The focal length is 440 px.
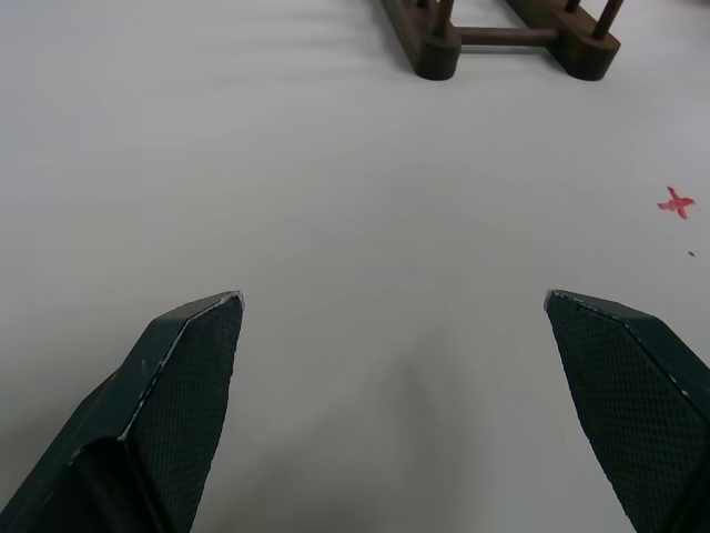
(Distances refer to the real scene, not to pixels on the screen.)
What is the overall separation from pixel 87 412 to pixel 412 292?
9.2cm

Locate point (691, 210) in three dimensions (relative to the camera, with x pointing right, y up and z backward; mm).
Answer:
(137, 24, -176)

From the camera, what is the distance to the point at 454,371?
0.118 m

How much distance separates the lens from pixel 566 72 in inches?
9.41

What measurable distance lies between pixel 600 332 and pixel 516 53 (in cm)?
22.1

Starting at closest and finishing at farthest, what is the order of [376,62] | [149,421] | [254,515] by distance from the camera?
[149,421] → [254,515] → [376,62]

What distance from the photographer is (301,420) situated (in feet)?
0.337

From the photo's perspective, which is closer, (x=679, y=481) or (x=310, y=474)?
(x=679, y=481)

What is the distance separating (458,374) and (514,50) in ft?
0.703

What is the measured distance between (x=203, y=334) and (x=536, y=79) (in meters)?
0.225

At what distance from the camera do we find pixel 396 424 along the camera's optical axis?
10.9cm

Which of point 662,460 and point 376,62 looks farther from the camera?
point 376,62

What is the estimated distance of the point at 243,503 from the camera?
0.085 meters

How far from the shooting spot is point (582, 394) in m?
0.085

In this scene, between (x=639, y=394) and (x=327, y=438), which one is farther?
(x=327, y=438)

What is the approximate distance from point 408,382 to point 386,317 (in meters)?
0.020

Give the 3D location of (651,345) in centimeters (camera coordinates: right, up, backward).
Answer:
(4.7, -1.2, -6.9)

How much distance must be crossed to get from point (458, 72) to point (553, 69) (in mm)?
57

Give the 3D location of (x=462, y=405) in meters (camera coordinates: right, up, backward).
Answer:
(0.027, -0.035, -0.112)

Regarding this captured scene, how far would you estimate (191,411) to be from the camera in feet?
0.235

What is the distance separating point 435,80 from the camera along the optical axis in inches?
8.86

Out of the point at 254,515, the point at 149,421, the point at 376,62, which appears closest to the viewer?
the point at 149,421

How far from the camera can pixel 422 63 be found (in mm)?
223
